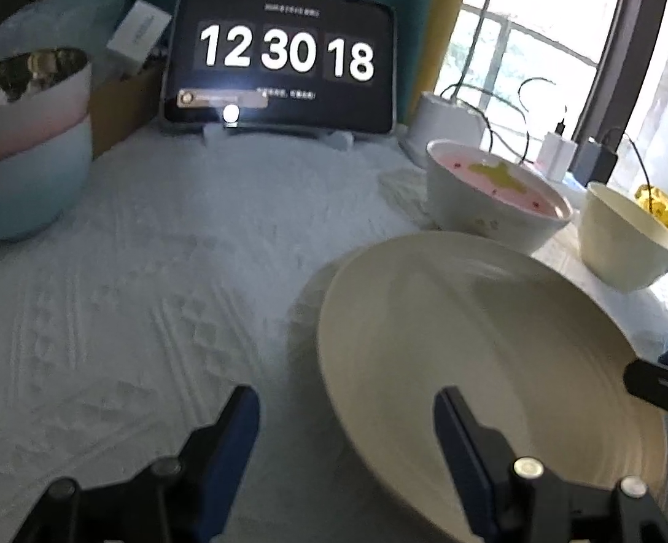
farthest of the spot at pixel 174,253 and the spot at pixel 348,135	spot at pixel 348,135
lens-to-spot at pixel 369,161 distance (cm)	35.7
depth diff the spot at pixel 583,82 - the spot at pixel 468,400 (cm)	149.5
sensor-to-spot at pixel 590,303 distance (cm)	19.8
the spot at pixel 382,77 depth value (cm)	37.9
